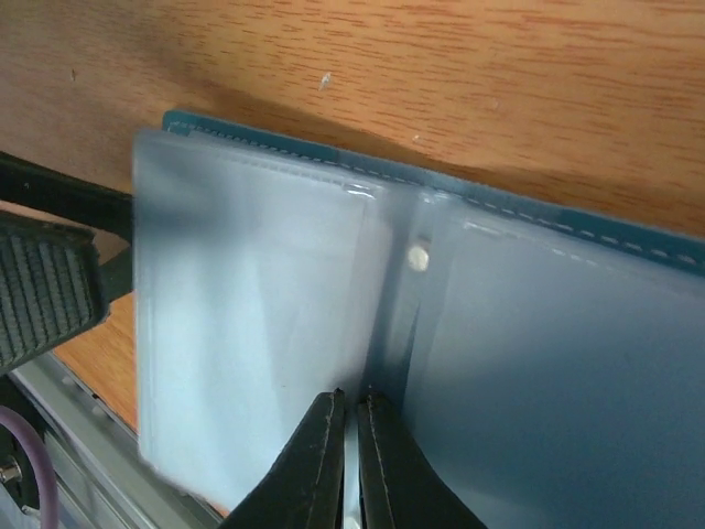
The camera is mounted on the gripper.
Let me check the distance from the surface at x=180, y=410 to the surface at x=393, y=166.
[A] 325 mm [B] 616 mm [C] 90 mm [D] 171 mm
[C] 90 mm
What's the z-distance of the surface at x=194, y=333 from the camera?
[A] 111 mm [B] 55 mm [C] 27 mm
[A] 111 mm
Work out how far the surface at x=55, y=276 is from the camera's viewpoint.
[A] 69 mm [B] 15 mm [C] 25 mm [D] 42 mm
[A] 69 mm
